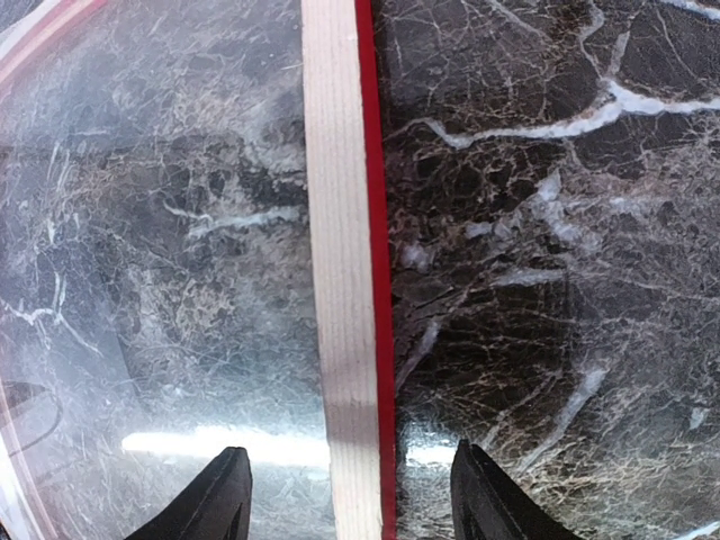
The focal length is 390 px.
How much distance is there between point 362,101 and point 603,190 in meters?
0.072

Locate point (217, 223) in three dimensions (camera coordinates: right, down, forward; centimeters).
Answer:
(-4.7, -1.7, 13.2)

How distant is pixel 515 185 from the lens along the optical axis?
0.327ft

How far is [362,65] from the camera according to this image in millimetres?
97

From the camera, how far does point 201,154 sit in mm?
131

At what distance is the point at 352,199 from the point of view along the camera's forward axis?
0.310 feet

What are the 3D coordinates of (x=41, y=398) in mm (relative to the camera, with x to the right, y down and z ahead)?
(-216, 90, 200)

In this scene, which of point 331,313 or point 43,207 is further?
point 43,207

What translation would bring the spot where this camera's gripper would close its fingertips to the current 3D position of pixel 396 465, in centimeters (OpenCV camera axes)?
(1.6, 1.4, 2.6)

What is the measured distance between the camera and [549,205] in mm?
97

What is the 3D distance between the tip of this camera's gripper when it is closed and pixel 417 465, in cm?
3.5

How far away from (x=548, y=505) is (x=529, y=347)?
60 mm

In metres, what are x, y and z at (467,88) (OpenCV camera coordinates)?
(0.034, -0.053, 0.101)

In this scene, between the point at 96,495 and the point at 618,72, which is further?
the point at 96,495

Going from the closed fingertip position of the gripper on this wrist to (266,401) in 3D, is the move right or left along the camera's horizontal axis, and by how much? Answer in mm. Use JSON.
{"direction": "left", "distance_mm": 31}

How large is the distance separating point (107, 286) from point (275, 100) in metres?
0.116

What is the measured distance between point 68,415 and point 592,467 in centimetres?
27.4

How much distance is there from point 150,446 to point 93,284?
3.33 inches

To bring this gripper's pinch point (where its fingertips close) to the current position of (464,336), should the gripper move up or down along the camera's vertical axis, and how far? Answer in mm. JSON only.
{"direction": "up", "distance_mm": 33}

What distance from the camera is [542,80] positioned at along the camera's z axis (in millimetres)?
93

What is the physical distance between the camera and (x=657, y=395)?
3.52 inches

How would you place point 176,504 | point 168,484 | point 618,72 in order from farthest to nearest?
point 168,484 → point 618,72 → point 176,504

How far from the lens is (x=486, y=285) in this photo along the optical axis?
0.345 ft

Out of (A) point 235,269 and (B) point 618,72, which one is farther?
(A) point 235,269

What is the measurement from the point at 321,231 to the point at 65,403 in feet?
0.699

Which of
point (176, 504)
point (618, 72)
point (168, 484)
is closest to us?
point (176, 504)

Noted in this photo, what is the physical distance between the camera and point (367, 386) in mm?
98
